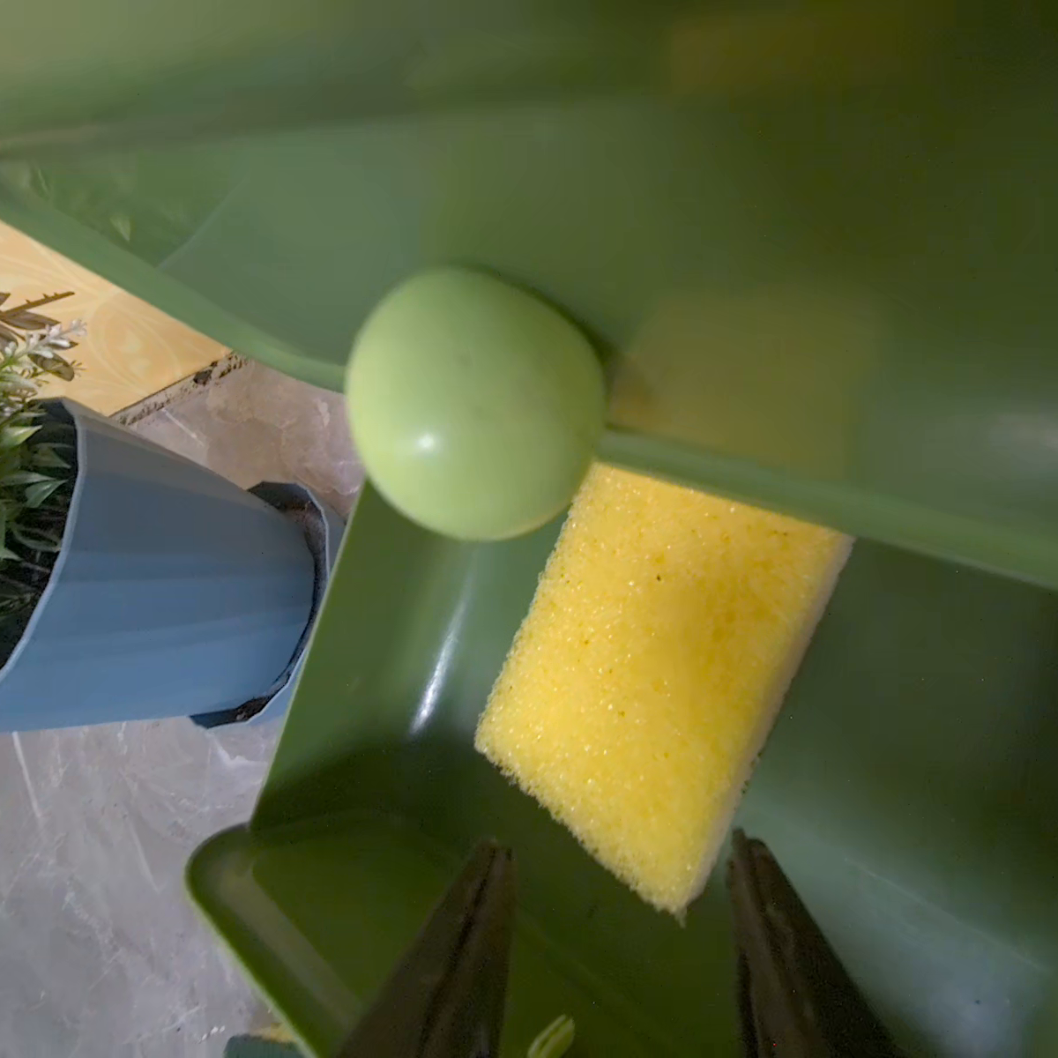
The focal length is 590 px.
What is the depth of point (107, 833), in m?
0.36
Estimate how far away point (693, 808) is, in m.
0.13
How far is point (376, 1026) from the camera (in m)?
0.06
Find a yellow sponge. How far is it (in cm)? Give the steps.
Position in the image: (685, 585)
Edges: (523, 622), (768, 729)
Span in pixels = √((768 - 523)² + (729 - 622)²) = 267 px
Actual span ≈ 6.5 cm
Depth = focal length · actual span / span in pixels = 590 · 6.5 / 267 = 14.4 cm
